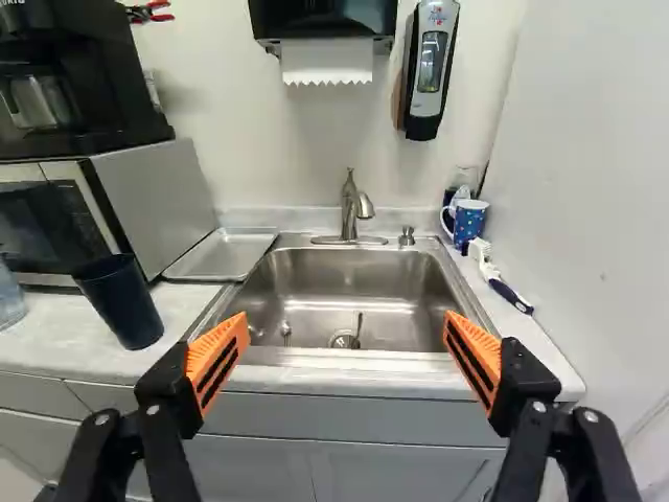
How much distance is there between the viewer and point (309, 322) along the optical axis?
769mm

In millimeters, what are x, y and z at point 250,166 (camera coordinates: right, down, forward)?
(-301, -307, 801)

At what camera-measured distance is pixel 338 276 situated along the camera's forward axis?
79.4 cm

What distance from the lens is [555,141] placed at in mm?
457

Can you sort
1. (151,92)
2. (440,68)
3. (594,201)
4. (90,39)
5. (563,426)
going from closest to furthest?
(563,426), (594,201), (90,39), (440,68), (151,92)

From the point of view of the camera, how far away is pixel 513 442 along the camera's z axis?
91 millimetres

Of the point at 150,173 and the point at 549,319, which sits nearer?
the point at 549,319

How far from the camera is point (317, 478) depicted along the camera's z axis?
53.6 centimetres

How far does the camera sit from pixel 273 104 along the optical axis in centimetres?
70.7

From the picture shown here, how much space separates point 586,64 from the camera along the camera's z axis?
1.262 ft

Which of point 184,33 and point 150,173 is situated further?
point 184,33

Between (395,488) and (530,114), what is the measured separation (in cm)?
86.8

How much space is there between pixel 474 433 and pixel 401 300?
15.71 inches

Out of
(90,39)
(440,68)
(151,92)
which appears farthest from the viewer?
(151,92)

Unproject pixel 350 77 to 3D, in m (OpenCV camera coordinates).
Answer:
(0.015, -0.387, 0.518)

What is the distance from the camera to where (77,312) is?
20.65 inches

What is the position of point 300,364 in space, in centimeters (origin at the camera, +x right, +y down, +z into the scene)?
(-7.3, 17.3, 42.0)

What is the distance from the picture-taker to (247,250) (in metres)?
0.749

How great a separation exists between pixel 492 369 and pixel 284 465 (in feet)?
1.904

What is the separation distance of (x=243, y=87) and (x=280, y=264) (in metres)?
0.509

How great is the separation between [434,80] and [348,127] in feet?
0.819

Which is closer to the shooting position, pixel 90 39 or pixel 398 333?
pixel 90 39

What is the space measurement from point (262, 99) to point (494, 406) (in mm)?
845
